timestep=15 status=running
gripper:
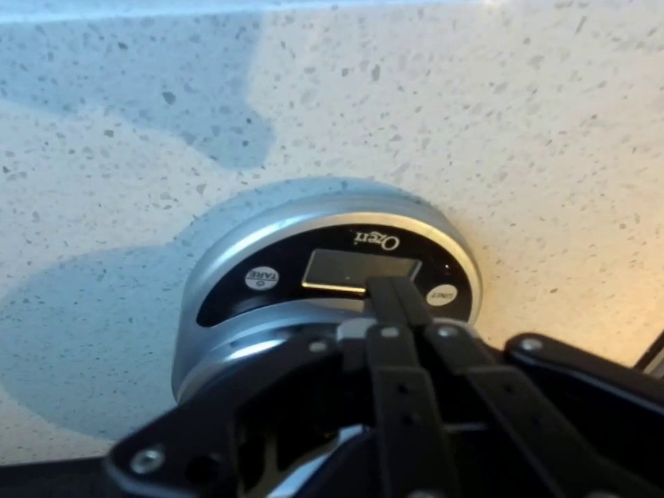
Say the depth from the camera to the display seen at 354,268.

23.1 centimeters

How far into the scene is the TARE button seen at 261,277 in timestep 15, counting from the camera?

22.3 centimeters

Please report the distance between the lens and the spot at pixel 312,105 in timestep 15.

19.3 centimeters

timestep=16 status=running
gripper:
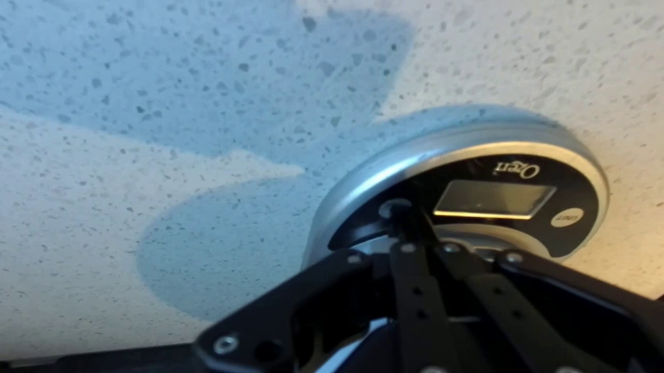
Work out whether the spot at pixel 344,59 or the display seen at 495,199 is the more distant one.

the display seen at 495,199

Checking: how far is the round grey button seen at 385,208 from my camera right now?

17.0 centimeters

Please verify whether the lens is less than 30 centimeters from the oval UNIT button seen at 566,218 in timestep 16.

yes

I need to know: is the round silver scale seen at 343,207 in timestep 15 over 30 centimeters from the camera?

no

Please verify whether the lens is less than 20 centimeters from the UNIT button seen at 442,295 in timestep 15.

no

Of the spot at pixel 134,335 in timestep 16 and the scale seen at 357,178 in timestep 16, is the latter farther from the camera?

no

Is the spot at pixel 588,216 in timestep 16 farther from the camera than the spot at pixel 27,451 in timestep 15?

no

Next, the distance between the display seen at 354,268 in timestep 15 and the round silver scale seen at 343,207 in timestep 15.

3.2 centimeters

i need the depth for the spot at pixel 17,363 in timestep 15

27.3 centimeters

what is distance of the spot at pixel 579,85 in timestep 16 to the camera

15.3 centimeters

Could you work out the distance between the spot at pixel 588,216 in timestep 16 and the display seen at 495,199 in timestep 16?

5.7 centimeters

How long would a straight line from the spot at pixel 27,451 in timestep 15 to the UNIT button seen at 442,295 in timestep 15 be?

30.9 centimeters

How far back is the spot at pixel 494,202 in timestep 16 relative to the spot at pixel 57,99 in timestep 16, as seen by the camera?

3.7 centimeters

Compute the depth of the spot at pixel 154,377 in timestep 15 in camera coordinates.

30.3 centimeters

